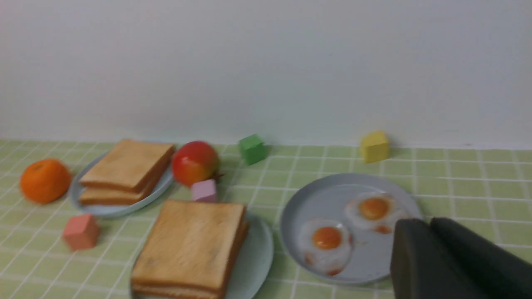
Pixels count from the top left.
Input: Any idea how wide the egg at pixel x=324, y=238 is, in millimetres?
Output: 74
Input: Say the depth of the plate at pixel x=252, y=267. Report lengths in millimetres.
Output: 491
